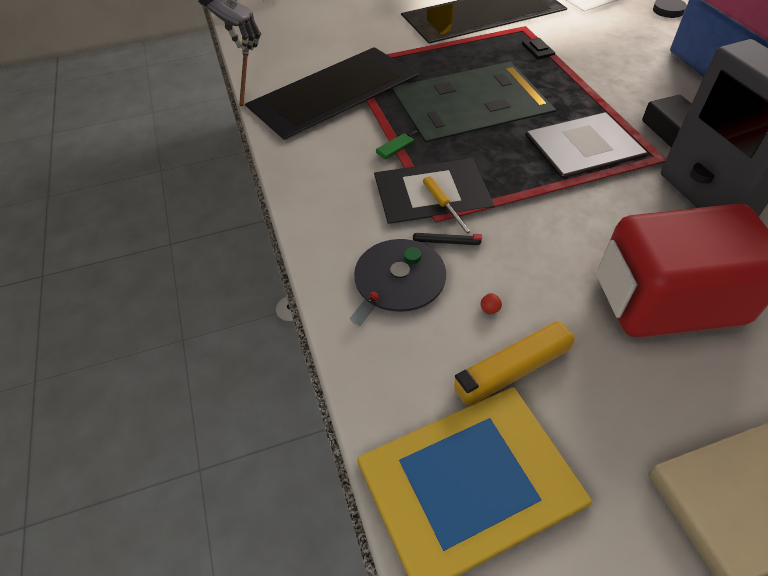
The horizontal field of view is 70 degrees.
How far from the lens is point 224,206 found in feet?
7.904

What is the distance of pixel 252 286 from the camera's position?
2.122m

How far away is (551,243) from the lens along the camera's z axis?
120.0cm

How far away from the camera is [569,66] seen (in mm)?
1644

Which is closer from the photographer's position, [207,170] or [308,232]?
[308,232]

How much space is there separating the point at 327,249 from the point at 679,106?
969 mm

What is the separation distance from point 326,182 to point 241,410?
0.857 metres

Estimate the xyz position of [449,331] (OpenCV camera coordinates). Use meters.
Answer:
(0.126, 0.084, 1.065)

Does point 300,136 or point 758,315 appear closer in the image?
point 758,315

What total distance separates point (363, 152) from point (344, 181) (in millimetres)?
120

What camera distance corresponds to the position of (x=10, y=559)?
1533 millimetres

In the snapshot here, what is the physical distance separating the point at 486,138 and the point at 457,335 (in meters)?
0.614

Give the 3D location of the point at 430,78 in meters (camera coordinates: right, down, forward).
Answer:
(0.136, -0.611, 1.611)

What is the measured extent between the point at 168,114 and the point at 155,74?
1.406 feet

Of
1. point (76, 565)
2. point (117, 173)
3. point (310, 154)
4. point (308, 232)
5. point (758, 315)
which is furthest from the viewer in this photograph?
point (117, 173)

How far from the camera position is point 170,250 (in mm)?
2254

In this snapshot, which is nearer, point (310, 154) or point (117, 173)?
point (310, 154)

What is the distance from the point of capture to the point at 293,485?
1639 mm

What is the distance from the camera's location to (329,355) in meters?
1.039

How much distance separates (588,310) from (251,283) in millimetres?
1389

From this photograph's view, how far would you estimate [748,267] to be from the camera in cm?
91.4

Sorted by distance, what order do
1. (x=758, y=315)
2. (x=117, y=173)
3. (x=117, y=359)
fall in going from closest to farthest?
(x=758, y=315) < (x=117, y=359) < (x=117, y=173)

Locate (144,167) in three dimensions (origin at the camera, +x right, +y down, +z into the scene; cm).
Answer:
(-112.4, -56.6, 259.4)
